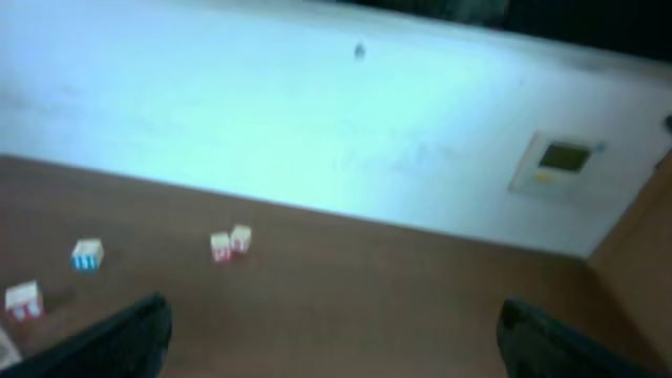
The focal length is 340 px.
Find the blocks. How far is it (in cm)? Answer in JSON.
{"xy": [88, 253], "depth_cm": 49.9}
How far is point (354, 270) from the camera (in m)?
0.59
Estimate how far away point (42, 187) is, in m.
0.64
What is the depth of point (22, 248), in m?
0.52
